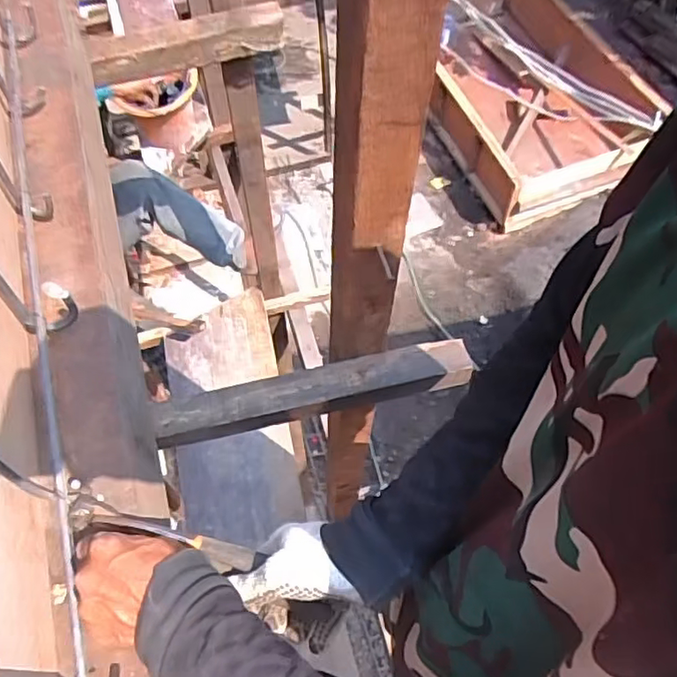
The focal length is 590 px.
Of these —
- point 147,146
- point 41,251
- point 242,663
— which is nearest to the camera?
point 242,663

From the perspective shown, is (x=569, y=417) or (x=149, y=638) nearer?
(x=569, y=417)

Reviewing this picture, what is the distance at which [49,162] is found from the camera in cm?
71.7

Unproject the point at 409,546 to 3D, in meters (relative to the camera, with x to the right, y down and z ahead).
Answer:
(0.049, 0.146, 0.393)

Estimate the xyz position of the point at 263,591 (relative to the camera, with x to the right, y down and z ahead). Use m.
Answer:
(-0.056, 0.189, 0.411)

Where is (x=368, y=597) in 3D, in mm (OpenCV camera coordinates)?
(21, 184, 394)

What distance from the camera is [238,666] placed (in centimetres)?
31.1

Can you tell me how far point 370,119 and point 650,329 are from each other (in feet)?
0.900

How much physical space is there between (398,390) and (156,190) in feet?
3.687

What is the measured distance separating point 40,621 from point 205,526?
898 mm

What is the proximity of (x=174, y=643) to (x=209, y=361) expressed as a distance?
124.8cm

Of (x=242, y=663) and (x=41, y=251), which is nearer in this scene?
(x=242, y=663)

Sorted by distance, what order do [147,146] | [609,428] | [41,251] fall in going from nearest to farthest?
[609,428] < [41,251] < [147,146]

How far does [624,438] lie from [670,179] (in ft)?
0.333

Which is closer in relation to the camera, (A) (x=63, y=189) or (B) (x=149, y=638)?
(B) (x=149, y=638)

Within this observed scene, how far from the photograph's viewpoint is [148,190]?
1.586m

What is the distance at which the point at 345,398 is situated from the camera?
684 mm

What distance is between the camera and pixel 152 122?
180.9cm

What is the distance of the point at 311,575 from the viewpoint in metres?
0.401

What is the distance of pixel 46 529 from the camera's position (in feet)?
1.542

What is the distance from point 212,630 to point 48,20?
83.4cm

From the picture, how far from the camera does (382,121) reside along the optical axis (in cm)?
45.4

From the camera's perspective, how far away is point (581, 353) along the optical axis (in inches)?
11.76
